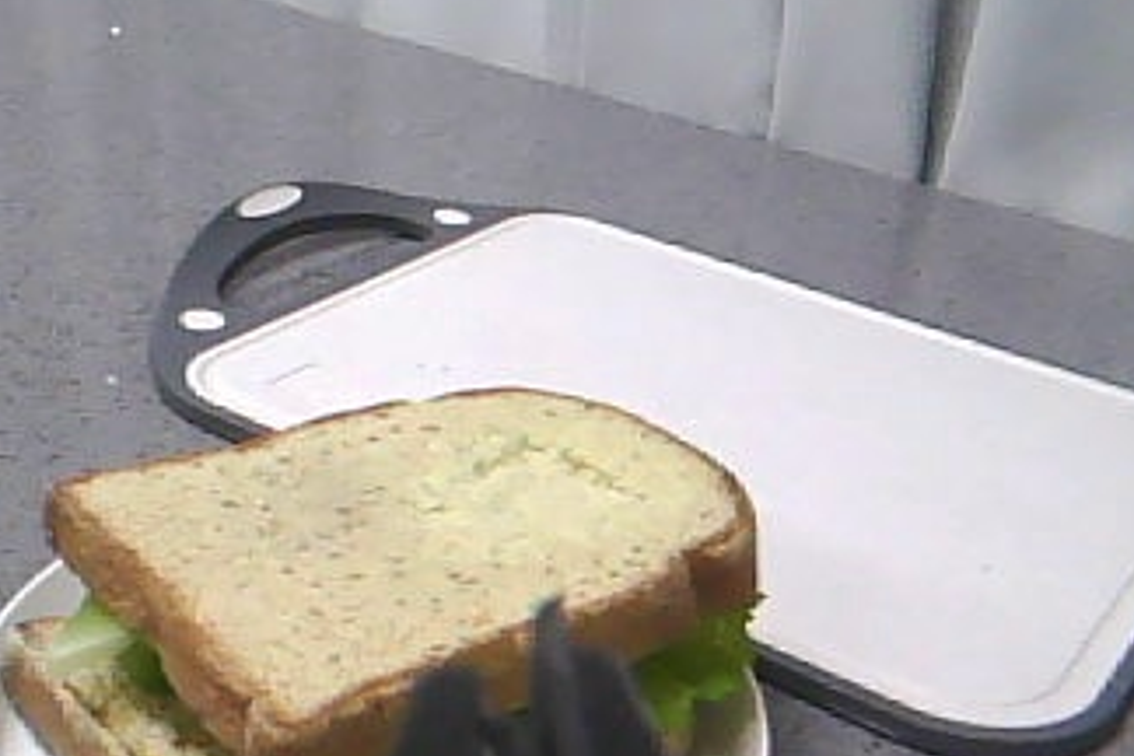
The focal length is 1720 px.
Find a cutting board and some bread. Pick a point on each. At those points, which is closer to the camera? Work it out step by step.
Cutting board: pixel (995, 523), depth ~ 52.8 cm
Bread: pixel (327, 558), depth ~ 36.8 cm
Comparison: 36.8 < 52.8
Closer: bread
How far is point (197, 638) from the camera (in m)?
0.340
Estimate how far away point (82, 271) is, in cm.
65.6
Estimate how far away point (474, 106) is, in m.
0.891
